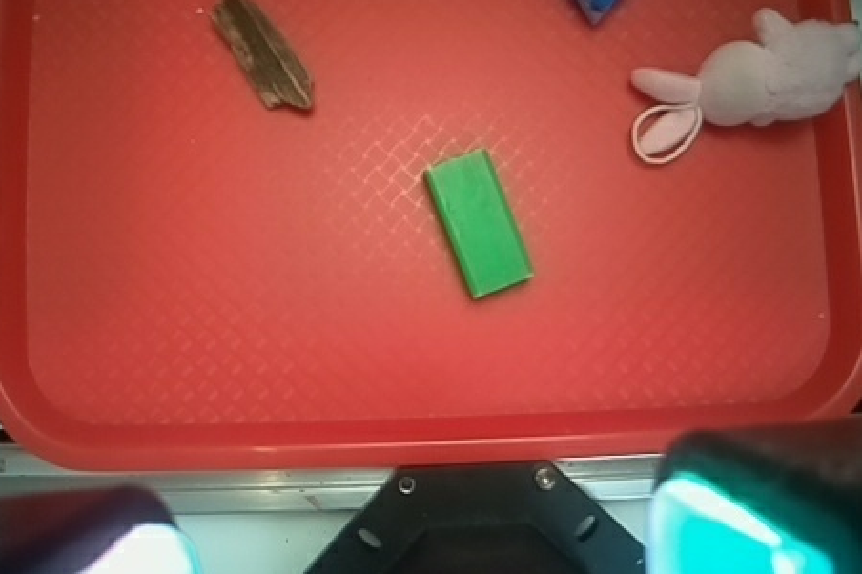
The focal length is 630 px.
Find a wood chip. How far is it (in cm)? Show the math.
Pixel: (264, 46)
Endpoints: (238, 63), (281, 35)
Span in the image = sqrt((281 - 238)^2 + (63 - 35)^2) = 51 px
True span ≈ 2.3 cm
Distance = focal length * true span / span in the image = 630 * 2.3 / 51 = 28.4 cm
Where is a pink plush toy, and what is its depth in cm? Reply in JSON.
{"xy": [756, 79], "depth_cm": 25.9}
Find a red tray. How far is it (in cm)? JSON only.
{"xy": [231, 330], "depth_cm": 27.3}
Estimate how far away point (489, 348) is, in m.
0.275
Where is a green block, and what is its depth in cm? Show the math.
Pixel: (475, 224)
Endpoints: (453, 159), (504, 288)
Span in the image = sqrt((504 - 453)^2 + (288 - 159)^2) = 139 px
True span ≈ 5.9 cm
Distance = focal length * true span / span in the image = 630 * 5.9 / 139 = 26.7 cm
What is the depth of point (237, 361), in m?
0.272
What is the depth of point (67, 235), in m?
0.273
